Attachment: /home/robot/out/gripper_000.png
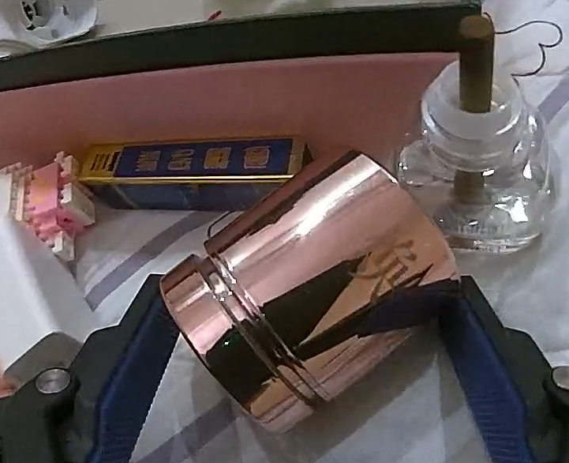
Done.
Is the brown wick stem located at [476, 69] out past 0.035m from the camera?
yes
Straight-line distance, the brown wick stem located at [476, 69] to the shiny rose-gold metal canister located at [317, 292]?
0.051m
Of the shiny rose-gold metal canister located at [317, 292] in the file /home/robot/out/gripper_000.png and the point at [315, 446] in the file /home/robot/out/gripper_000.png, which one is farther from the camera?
the point at [315, 446] in the file /home/robot/out/gripper_000.png
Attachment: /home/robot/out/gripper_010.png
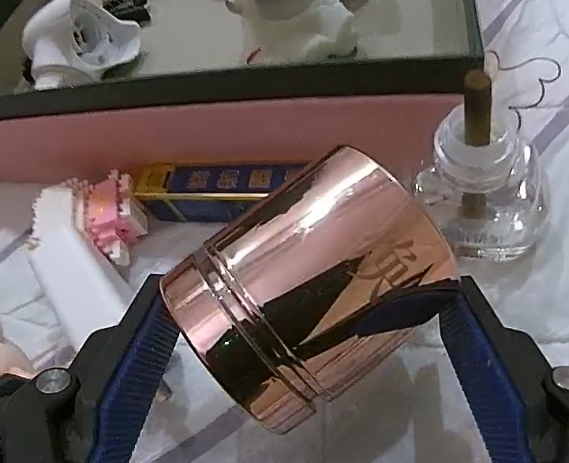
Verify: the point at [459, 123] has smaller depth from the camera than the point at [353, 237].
no
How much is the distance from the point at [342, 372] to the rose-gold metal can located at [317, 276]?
0.022m
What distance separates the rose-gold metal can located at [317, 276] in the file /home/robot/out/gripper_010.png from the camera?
0.090m
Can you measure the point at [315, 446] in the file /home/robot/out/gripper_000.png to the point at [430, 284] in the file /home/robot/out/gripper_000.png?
0.053m
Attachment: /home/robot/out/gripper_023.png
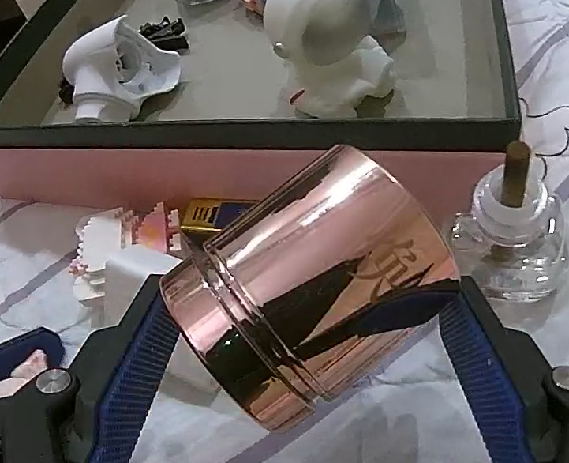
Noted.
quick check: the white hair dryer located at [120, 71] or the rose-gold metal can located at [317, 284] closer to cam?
the rose-gold metal can
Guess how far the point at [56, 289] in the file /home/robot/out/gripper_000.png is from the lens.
0.133m
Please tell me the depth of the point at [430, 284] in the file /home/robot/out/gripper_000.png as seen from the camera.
0.095m
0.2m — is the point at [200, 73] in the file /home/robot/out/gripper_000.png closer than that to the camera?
yes
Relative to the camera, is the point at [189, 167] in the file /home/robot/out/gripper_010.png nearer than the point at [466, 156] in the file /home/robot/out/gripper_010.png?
no
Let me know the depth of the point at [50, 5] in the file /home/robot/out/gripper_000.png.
0.196m
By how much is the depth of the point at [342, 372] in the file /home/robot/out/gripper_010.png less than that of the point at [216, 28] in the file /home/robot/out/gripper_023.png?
0.195m
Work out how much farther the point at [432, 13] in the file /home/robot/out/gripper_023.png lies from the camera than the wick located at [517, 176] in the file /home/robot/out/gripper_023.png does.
0.131m
